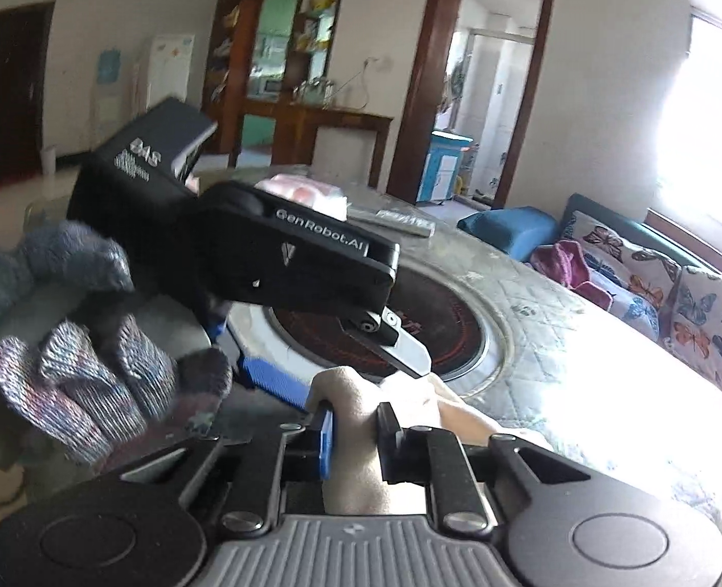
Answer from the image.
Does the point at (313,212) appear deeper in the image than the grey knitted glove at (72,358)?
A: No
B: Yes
B
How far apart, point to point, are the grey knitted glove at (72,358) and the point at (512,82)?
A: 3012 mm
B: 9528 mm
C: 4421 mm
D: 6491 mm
C
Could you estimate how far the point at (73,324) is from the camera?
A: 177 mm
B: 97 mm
B
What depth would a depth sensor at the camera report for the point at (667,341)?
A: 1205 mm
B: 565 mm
A
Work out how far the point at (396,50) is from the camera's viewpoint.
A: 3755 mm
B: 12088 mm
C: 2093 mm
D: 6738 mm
C
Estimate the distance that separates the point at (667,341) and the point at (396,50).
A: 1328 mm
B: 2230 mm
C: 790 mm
B
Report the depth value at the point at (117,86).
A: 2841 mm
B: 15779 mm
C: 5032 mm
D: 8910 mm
A
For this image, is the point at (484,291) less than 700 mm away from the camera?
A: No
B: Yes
B
